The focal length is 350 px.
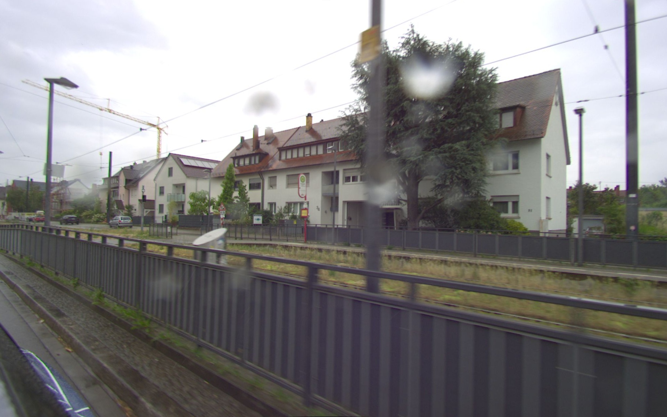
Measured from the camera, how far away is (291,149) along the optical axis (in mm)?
36508

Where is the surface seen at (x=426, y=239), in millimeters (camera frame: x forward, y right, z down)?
(13473, 3799, 1233)

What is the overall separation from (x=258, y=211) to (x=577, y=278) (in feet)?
106

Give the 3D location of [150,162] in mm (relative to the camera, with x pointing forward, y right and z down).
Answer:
(68109, -35009, -8502)

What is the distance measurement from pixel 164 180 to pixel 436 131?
48430mm

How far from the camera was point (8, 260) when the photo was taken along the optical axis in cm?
998

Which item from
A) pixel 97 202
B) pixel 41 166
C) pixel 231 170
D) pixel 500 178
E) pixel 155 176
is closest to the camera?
pixel 41 166

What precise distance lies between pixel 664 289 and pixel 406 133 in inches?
528

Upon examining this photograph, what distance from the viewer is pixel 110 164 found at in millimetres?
55034

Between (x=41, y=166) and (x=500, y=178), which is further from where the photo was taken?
(x=500, y=178)

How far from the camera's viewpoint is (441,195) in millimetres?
20472

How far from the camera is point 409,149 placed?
2061 cm

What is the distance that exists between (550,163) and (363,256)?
1822 centimetres

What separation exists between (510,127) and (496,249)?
1383cm

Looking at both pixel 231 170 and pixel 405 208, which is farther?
pixel 231 170

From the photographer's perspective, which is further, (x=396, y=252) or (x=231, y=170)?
(x=231, y=170)

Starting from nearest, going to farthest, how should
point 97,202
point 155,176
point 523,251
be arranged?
1. point 523,251
2. point 155,176
3. point 97,202

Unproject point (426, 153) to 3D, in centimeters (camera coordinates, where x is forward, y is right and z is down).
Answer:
(1860, 529, -279)

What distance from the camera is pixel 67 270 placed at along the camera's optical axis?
632 cm

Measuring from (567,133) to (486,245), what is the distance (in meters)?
21.8

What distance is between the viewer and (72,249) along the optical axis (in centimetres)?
612

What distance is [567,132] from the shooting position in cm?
2760

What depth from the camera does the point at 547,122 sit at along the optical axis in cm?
2115
